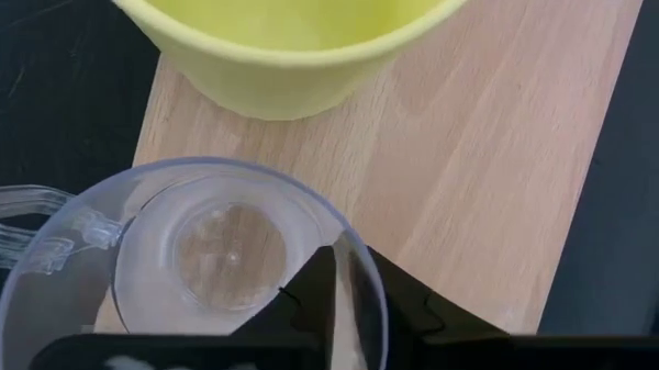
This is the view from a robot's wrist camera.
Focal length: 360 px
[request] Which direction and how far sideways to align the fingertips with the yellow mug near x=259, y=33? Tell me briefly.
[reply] Around 0.029 meters left.
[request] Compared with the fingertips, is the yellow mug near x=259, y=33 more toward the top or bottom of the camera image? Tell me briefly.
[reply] The yellow mug near x=259, y=33 is closer to the top edge than the fingertips.
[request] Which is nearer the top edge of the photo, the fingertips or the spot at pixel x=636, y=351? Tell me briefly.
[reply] The fingertips are closer to the top edge than the spot at pixel x=636, y=351.
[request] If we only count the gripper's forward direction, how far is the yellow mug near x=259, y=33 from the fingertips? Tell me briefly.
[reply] The yellow mug near x=259, y=33: 0.059 meters.
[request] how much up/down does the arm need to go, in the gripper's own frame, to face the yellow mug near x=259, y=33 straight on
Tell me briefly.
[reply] Roughly 0.068 meters up.
